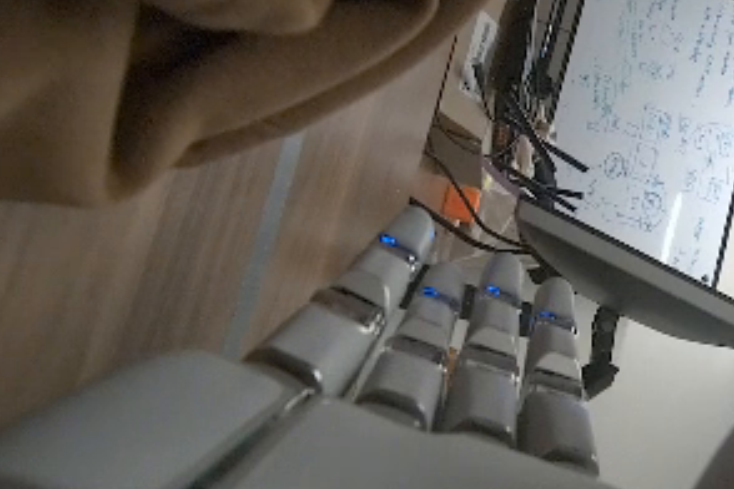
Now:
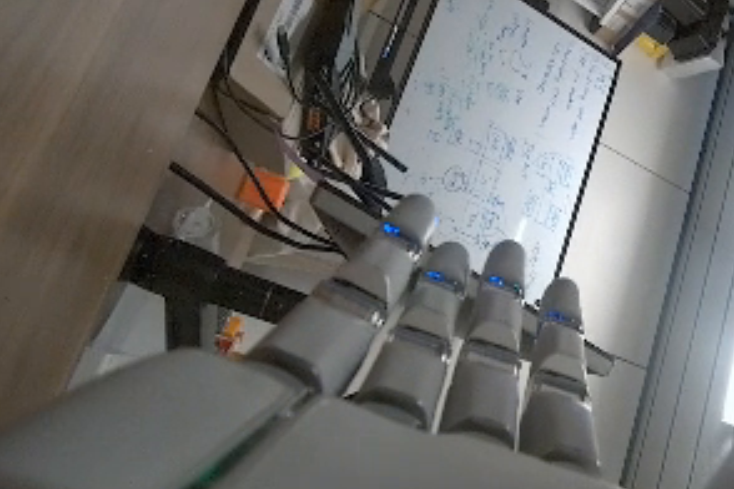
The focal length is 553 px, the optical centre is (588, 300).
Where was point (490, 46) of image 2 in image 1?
[640, 25]
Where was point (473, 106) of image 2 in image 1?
[627, 89]
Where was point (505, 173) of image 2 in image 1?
[663, 151]
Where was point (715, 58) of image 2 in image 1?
out of view
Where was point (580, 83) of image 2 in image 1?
out of view
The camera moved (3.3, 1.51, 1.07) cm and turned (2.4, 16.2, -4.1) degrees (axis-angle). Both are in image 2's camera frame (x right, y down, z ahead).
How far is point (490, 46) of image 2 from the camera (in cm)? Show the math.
In image 1: (640, 25)
Lens distortion: small, but non-square pixels can throw off triangulation
Depth by eye ≈ 181.4 cm
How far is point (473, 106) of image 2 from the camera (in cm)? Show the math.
In image 1: (627, 89)
Lens distortion: small, but non-square pixels can throw off triangulation
Depth by eye ≈ 179.3 cm
